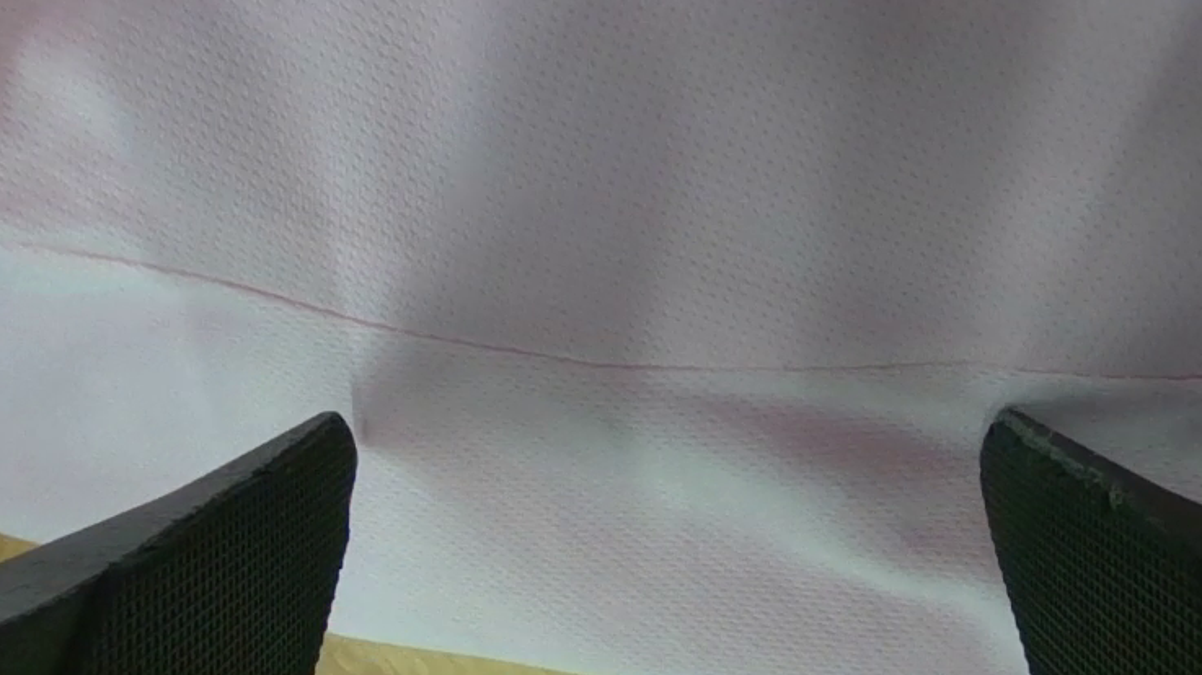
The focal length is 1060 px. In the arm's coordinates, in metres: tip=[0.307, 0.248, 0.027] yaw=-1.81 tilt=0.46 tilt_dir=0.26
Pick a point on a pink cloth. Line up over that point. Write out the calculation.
Pink cloth: at (659, 105)
Spot straight below the gripper: (689, 388)
Error right in the picture: about -0.004 m
Error up in the picture: about 0.043 m
Picture right, in the arm's axes = (cos(yaw), sin(yaw)) = (cos(-1.81), sin(-1.81)) = (-0.237, -0.972)
Picture up, in the arm's axes = (-sin(yaw), cos(yaw)) = (0.972, -0.237)
Move = error right * picture right + error up * picture up = -0.004 * (-0.237, -0.972) + 0.043 * (0.972, -0.237) = (0.043, -0.006) m
Goal = tip + move = (0.307, 0.248) + (0.043, -0.006) = (0.350, 0.242) m
Length of the move = sqrt(0.043^2 + (-0.006)^2) = 0.043 m
Already lined up (within 0.02 m)? 0.043 >= 0.02, so no
